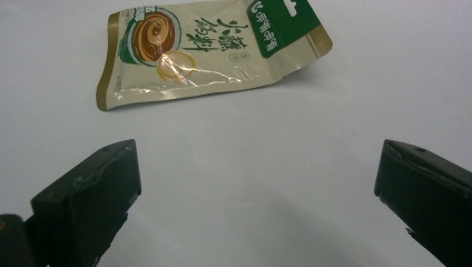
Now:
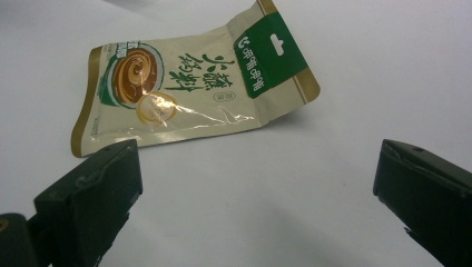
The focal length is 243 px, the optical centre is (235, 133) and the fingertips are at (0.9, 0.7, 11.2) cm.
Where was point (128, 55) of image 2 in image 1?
[146, 18]
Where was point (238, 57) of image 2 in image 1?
[252, 21]
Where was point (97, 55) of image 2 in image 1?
[115, 20]
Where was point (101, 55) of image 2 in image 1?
[120, 19]
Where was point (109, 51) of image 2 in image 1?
[127, 16]
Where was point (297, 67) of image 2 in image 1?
[310, 25]
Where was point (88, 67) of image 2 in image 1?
[107, 31]
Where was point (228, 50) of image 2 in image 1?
[242, 15]
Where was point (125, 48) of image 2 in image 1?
[142, 12]
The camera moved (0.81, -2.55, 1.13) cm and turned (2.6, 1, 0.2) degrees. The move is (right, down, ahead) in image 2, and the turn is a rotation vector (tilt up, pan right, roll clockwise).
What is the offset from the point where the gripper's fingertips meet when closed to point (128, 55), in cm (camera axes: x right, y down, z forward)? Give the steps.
Same point in image 1: (146, 18)
Lens distortion: small
Corrected for the turn = (146, 18) rotated by (-2.6, -1, -0.2) degrees = (143, 31)
Parallax in y = 31 - 55 = -24 px
Pixels from centre = 31 - 133 = -102 px
Depth = (focal length · move down - pixels from centre · move ahead) / parallax = (243 · (-2.55) - (-102) · 1.13) / (-24) = (-619.65 - (-115.26)) / (-24) = -504.39 / (-24) = 21.0 cm
Right of the camera = (x - centre x) · depth / focal length = (128 - 235) · 21.0 / 243 = -9.2 cm
Down from the camera = (y - centre y) · depth / focal length = (55 - 133) · 21.0 / 243 = -6.7 cm
Offset = (right, down, depth) - fingertips = (-9.2, -6.7, 21.0) - (0.9, 0.7, 11.2) = (-10.1, -7.4, 9.8) cm
Would closing now pinch that exact spot? no
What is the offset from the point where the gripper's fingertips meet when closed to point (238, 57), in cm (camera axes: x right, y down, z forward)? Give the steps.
Same point in image 1: (252, 21)
Lens distortion: small
Corrected for the turn = (252, 21) rotated by (-2.6, -1, -0.2) degrees = (247, 34)
Parallax in y = 34 - 57 = -23 px
Pixels from centre = 34 - 133 = -99 px
Depth = (focal length · move down - pixels from centre · move ahead) / parallax = (243 · (-2.55) - (-99) · 1.13) / (-23) = (-619.65 - (-111.87)) / (-23) = -507.78 / (-23) = 22.1 cm
Right of the camera = (x - centre x) · depth / focal length = (238 - 235) · 22.1 / 243 = 0.3 cm
Down from the camera = (y - centre y) · depth / focal length = (57 - 133) · 22.1 / 243 = -6.9 cm
Offset = (right, down, depth) - fingertips = (0.3, -6.9, 22.1) - (0.9, 0.7, 11.2) = (-0.6, -7.6, 10.9) cm
Would closing now pinch that exact spot? no
